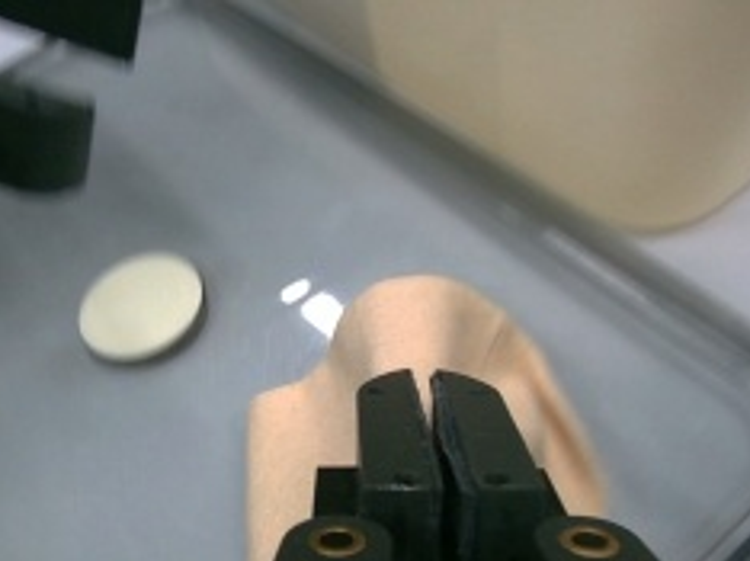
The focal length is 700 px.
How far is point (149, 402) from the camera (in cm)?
17.6
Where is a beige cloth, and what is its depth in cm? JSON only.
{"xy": [418, 325], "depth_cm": 11.9}
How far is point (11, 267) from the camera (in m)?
0.21
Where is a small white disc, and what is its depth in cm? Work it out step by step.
Location: (145, 296)
Endpoints: (96, 352), (189, 259)
Size in the image = √((189 − 96)² + (352 − 259)²) = 132 px
True size ≈ 3.6 cm
Depth = focal length × true size / size in the image = 700 × 3.6 / 132 = 19.1 cm
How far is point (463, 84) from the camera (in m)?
0.20
